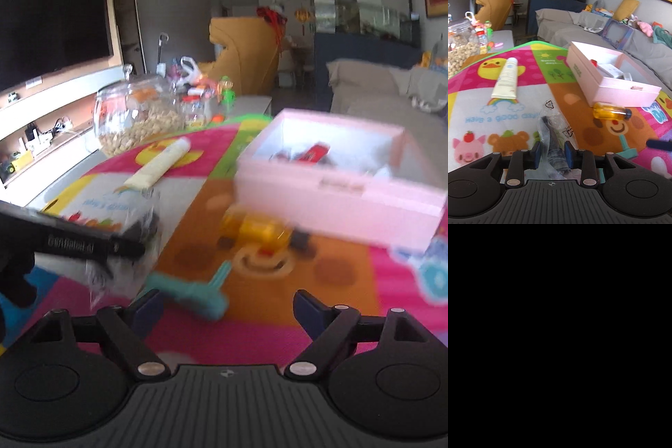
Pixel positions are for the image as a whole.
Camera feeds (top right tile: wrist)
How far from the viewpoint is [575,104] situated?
0.243m

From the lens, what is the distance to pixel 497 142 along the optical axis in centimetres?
15.7

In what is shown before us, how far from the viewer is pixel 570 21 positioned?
1648 mm

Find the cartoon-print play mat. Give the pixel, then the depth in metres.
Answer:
[464,110], 0.177 metres

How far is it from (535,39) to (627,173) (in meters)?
1.981

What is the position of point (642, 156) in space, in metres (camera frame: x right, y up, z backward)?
(0.149, -0.078, -0.185)

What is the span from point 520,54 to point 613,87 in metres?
0.293

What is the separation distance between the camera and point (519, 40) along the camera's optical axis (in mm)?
1520

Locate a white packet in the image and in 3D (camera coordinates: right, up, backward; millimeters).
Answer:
[609,68], at (145, 123, -337)

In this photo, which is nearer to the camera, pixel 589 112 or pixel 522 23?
pixel 589 112

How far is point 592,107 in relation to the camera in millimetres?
246

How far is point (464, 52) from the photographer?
1.232ft

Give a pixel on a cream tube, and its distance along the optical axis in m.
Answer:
(507, 79), 0.234 m

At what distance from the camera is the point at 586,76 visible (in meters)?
0.252

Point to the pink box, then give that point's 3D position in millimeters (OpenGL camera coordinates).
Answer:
(616, 86), at (104, 47, -217)

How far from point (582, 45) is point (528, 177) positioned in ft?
1.139

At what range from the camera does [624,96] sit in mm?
242

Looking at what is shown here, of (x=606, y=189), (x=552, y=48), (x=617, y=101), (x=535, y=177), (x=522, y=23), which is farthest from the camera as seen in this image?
(x=522, y=23)

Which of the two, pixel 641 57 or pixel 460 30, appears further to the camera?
pixel 641 57

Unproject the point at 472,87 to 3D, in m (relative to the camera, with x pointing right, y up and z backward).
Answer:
(-0.179, 0.051, -0.217)

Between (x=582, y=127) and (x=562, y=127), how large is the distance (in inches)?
2.47

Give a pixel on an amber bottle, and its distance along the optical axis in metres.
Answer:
[611,112], 0.220 metres
